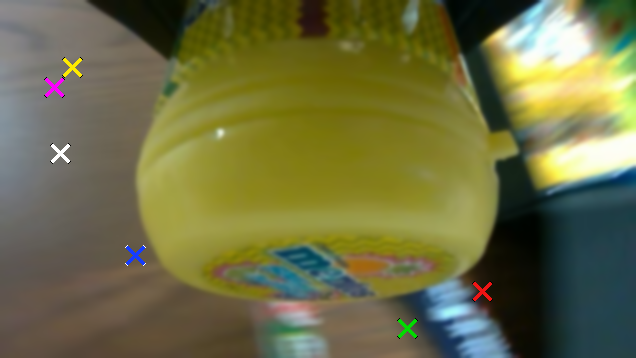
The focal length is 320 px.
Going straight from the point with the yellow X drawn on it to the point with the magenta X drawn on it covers 2.1 cm.
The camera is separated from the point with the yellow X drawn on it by 25.2 cm.
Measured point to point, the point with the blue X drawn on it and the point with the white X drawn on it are 9.6 cm apart.
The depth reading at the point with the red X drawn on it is 19.9 cm.
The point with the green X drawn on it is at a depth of 20.5 cm.
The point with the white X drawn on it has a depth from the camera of 22.8 cm.
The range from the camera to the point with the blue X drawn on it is 20.8 cm.
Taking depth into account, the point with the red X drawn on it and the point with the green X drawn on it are 5.2 cm apart.
